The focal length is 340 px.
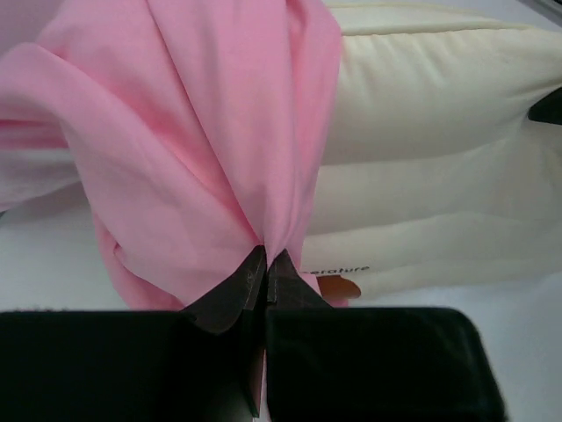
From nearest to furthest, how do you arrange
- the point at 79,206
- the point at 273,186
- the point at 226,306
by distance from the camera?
the point at 226,306
the point at 273,186
the point at 79,206

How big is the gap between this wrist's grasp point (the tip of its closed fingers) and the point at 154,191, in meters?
0.060

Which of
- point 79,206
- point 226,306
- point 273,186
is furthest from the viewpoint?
point 79,206

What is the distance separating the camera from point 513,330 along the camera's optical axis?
1.259 feet

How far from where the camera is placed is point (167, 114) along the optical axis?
0.508 ft

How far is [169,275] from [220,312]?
0.336 ft

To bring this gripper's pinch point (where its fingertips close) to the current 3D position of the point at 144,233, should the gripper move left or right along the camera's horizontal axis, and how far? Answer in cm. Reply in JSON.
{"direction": "left", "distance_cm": 6.2}

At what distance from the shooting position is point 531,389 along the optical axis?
374mm

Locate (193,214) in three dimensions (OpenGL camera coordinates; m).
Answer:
(-0.041, 0.001, -0.156)

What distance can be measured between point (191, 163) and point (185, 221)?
28mm

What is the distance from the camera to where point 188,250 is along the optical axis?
0.535ft

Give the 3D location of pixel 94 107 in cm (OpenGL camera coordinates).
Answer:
(-8.0, 4.6, -14.4)

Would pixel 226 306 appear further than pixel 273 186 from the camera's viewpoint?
No

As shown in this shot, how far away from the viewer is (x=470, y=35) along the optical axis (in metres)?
0.170

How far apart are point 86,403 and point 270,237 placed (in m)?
0.103

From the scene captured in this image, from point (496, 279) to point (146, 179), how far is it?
0.388 metres

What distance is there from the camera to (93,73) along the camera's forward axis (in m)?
0.151

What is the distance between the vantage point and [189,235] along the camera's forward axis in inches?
6.32

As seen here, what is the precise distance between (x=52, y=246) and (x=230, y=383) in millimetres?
434

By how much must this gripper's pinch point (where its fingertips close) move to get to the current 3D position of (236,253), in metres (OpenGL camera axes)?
(-0.015, -0.001, -0.007)

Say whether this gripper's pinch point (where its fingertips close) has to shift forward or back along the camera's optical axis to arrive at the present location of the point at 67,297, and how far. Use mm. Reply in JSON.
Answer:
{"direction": "forward", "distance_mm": 244}

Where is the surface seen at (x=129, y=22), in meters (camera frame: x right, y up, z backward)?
(-0.068, 0.085, -0.150)

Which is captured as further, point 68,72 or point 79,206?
point 79,206

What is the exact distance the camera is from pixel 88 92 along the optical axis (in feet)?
0.474

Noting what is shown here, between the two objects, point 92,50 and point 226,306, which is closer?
point 226,306

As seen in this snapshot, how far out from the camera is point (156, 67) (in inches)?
5.89

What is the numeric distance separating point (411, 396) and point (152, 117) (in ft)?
0.521
